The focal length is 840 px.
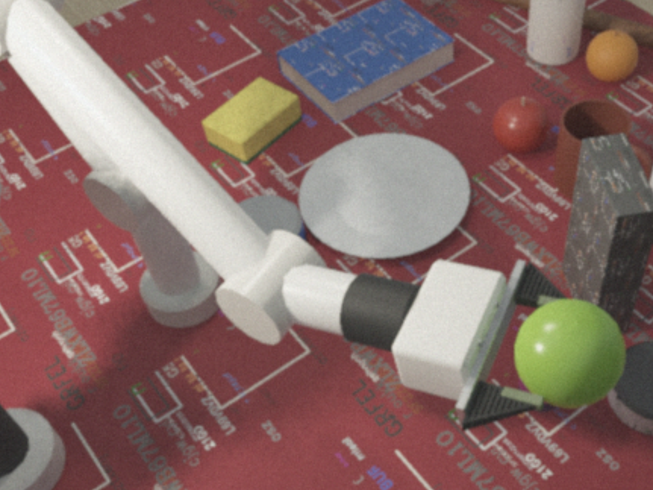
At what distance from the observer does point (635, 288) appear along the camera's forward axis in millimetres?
741

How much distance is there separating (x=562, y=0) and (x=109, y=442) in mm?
701

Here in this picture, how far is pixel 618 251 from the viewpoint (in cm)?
69.6

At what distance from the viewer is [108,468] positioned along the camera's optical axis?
30.55 inches

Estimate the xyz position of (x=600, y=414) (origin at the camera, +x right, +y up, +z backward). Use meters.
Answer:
(0.252, -0.156, -0.744)

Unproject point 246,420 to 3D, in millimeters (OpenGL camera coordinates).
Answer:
(-75, -165, -789)

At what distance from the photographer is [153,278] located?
2.764 ft

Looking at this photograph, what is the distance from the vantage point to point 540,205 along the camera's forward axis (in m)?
0.919

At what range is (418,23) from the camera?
1.103m

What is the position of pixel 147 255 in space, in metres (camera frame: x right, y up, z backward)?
(-0.165, -0.011, -0.810)

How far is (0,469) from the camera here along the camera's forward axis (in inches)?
28.99

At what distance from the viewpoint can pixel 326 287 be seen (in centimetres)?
61.7

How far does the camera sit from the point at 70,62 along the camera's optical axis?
0.653 meters
